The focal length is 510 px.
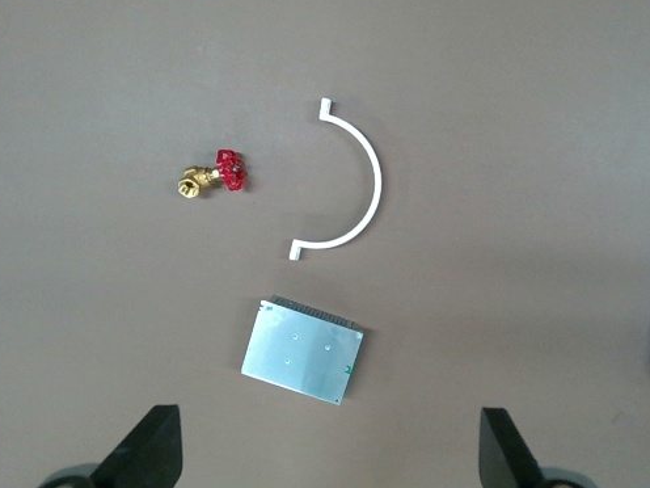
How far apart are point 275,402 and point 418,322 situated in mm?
217

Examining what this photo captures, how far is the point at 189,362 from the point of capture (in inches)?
26.93

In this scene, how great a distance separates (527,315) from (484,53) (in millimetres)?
325

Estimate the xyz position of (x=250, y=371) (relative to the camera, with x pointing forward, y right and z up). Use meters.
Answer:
(0.637, -0.091, -0.158)

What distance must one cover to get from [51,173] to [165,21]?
0.798 ft

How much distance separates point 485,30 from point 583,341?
1.315ft

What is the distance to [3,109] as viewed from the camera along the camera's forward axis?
67.2cm

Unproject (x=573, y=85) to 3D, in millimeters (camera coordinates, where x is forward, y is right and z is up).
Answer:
(582, 296, 188)

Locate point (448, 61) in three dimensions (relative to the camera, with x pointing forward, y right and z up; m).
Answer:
(0.597, 0.148, 0.219)

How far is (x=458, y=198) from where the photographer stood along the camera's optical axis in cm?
61.5

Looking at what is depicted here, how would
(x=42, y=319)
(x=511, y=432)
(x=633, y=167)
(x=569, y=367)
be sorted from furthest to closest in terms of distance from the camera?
(x=42, y=319) > (x=569, y=367) > (x=633, y=167) > (x=511, y=432)

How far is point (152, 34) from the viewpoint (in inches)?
25.09

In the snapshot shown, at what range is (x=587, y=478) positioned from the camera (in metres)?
0.64

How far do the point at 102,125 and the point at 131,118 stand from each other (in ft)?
0.13

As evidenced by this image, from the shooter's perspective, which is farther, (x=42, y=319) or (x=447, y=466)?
(x=42, y=319)

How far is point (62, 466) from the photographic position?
28.54 inches

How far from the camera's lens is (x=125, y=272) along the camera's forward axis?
2.231 ft

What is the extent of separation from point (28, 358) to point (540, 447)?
0.69 metres

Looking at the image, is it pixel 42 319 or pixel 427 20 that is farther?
pixel 42 319

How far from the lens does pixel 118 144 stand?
660 millimetres

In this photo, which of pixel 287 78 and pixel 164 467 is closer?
pixel 164 467

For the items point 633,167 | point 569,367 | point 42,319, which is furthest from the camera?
point 42,319

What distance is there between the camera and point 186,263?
0.67 meters
